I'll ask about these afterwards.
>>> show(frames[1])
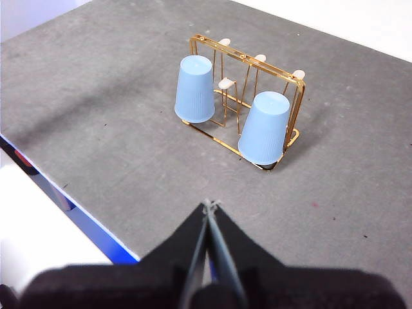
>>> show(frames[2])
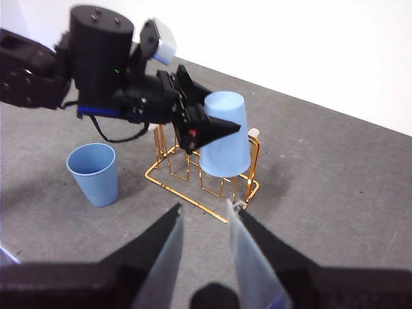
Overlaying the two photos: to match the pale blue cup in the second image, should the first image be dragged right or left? left
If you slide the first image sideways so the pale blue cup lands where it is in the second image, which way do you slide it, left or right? left
